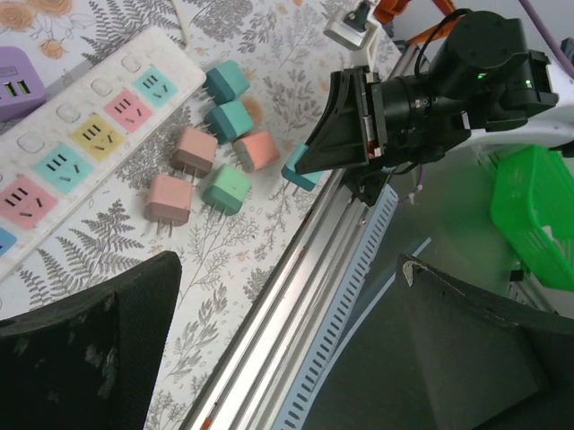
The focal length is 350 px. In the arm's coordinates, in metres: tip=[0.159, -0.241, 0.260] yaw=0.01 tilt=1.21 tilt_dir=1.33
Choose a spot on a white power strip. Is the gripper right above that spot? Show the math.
White power strip: pixel (60, 152)
Where the gripper would land: (151, 287)
Offset right in the image ≈ -0.096 m
Offset up in the image ≈ 0.110 m
Image right, in the arm's axes = (cos(yaw), sin(yaw)) = (cos(0.01), sin(0.01)) = (1.000, 0.010)
Image up, in the arm's axes = (-sin(yaw), cos(yaw)) = (-0.010, 1.000)
Move = offset right × image right + offset up × image up = -0.096 × (1.000, 0.010) + 0.110 × (-0.010, 1.000) = (-0.097, 0.109) m
Goal = tip + move = (0.159, -0.241) + (-0.097, 0.109) = (0.062, -0.132) m
Length of the move = √((-0.097)² + 0.109²) = 0.146 m
Lined up (within 0.02 m)? 0.146 ≥ 0.02, so no
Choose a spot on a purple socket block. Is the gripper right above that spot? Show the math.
Purple socket block: pixel (22, 91)
Where the gripper would land: (151, 287)
Offset right in the image ≈ -0.131 m
Offset up in the image ≈ 0.158 m
Image right, in the arm's axes = (cos(yaw), sin(yaw)) = (cos(0.01), sin(0.01)) = (1.000, 0.010)
Image up, in the arm's axes = (-sin(yaw), cos(yaw)) = (-0.010, 1.000)
Move = offset right × image right + offset up × image up = -0.131 × (1.000, 0.010) + 0.158 × (-0.010, 1.000) = (-0.133, 0.157) m
Goal = tip + move = (0.159, -0.241) + (-0.133, 0.157) = (0.026, -0.084) m
Length of the move = √((-0.133)² + 0.157²) = 0.206 m
Lined up (within 0.02 m)? 0.206 ≥ 0.02, so no
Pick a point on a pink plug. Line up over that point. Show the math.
Pink plug: pixel (256, 150)
Where the gripper would land: (151, 287)
Offset right in the image ≈ 0.100 m
Offset up in the image ≈ 0.166 m
Image right, in the arm's axes = (cos(yaw), sin(yaw)) = (cos(0.01), sin(0.01)) = (1.000, 0.010)
Image up, in the arm's axes = (-sin(yaw), cos(yaw)) = (-0.010, 1.000)
Move = offset right × image right + offset up × image up = 0.100 × (1.000, 0.010) + 0.166 × (-0.010, 1.000) = (0.098, 0.167) m
Goal = tip + move = (0.159, -0.241) + (0.098, 0.167) = (0.257, -0.074) m
Length of the move = √(0.098² + 0.167²) = 0.194 m
Lined up before the move (within 0.02 m)? 0.194 ≥ 0.02, so no
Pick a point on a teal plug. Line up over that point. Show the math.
Teal plug: pixel (228, 121)
Where the gripper would land: (151, 287)
Offset right in the image ≈ 0.061 m
Offset up in the image ≈ 0.192 m
Image right, in the arm's axes = (cos(yaw), sin(yaw)) = (cos(0.01), sin(0.01)) = (1.000, 0.010)
Image up, in the arm's axes = (-sin(yaw), cos(yaw)) = (-0.010, 1.000)
Move = offset right × image right + offset up × image up = 0.061 × (1.000, 0.010) + 0.192 × (-0.010, 1.000) = (0.059, 0.193) m
Goal = tip + move = (0.159, -0.241) + (0.059, 0.193) = (0.218, -0.048) m
Length of the move = √(0.059² + 0.193²) = 0.202 m
Lined up before the move (within 0.02 m)? 0.202 ≥ 0.02, so no
